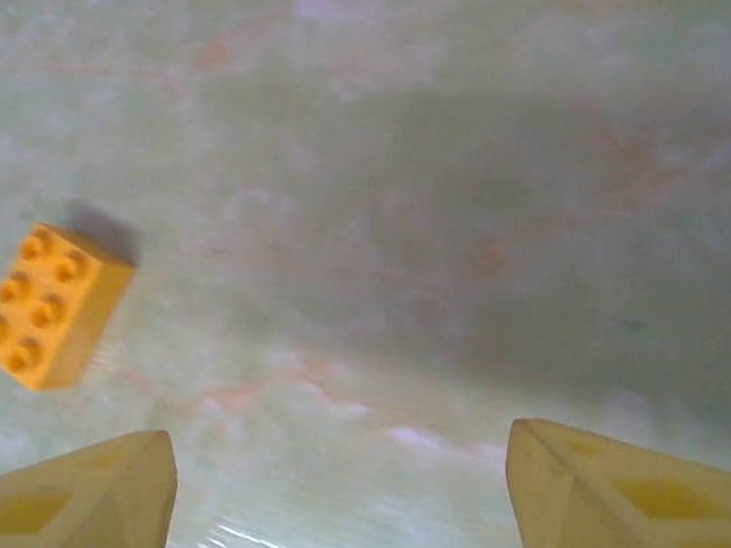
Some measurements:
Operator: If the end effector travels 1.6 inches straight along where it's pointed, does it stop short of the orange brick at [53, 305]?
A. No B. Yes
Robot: B. Yes
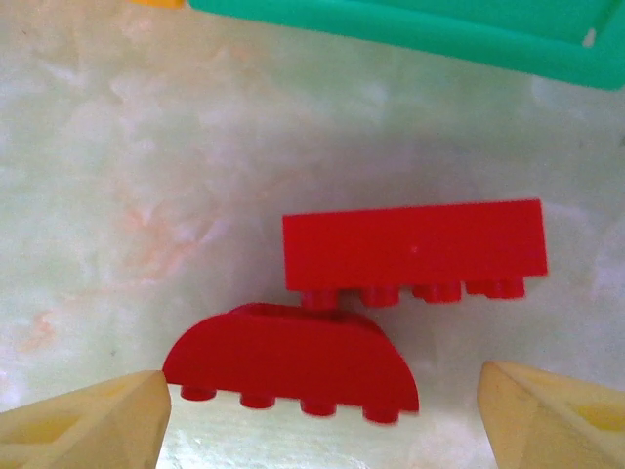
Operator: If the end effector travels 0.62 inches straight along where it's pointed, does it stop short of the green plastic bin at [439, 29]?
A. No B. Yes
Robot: B. Yes
